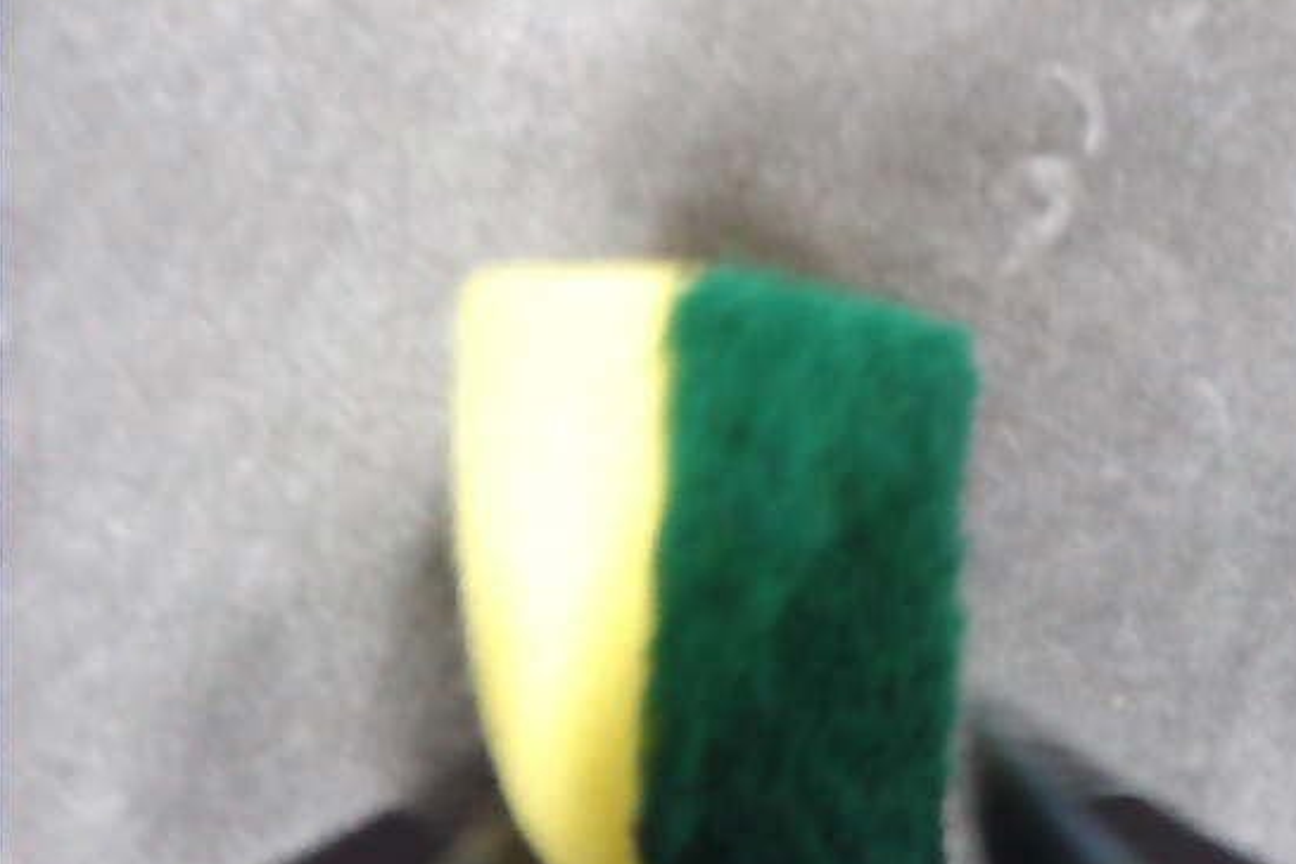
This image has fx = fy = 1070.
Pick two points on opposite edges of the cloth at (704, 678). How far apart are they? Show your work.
Actual size ≈ 4.8 cm
Edges: (479, 702), (960, 652)
Size in pixels = √((960 - 479)² + (702 - 652)²) = 484 px
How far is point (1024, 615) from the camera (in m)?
0.141
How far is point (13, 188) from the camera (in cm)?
12.0
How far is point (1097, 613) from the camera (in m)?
0.142
